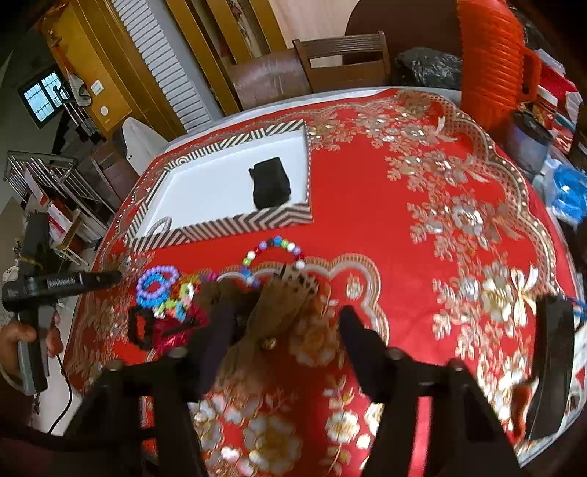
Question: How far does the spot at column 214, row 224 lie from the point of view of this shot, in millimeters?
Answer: 276

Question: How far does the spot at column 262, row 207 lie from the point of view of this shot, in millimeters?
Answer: 290

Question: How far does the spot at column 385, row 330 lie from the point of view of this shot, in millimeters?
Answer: 178

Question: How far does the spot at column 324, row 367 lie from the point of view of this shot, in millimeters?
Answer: 177

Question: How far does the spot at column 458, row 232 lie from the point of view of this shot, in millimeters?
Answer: 200

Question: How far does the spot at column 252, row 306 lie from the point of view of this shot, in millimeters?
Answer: 208

